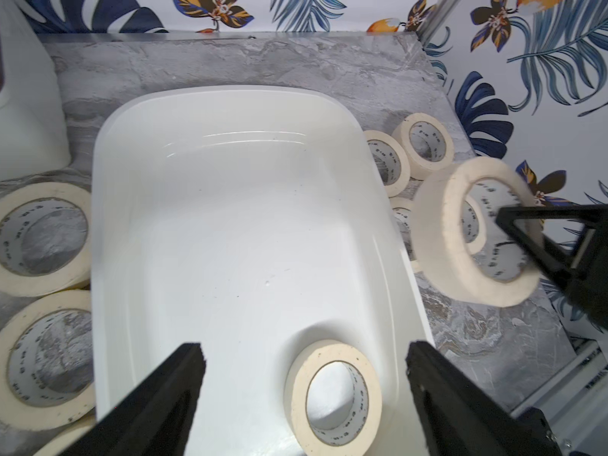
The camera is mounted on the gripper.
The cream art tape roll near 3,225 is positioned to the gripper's left.
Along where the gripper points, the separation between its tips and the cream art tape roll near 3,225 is 172 mm.
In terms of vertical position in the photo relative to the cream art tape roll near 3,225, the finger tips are further down.
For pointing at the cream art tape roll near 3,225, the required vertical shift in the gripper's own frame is down.
